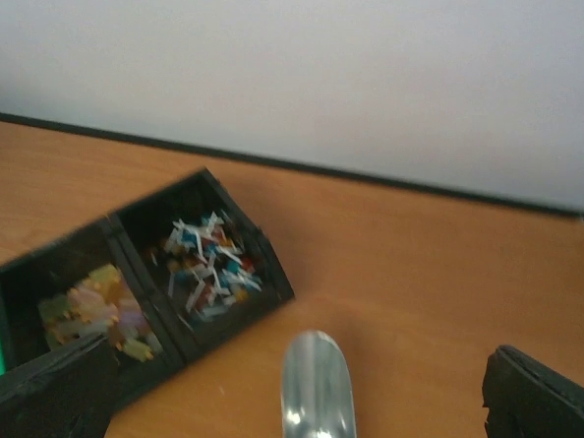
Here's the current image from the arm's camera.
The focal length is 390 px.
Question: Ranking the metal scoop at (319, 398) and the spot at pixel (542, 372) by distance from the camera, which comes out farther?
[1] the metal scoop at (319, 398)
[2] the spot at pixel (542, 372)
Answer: 1

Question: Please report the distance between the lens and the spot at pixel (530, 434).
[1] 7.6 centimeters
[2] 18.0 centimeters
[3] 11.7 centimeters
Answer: 1

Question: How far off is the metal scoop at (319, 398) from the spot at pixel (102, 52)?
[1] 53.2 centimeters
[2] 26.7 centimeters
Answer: 1

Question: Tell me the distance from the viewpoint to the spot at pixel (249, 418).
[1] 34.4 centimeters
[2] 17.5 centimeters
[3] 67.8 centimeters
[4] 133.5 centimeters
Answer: 1

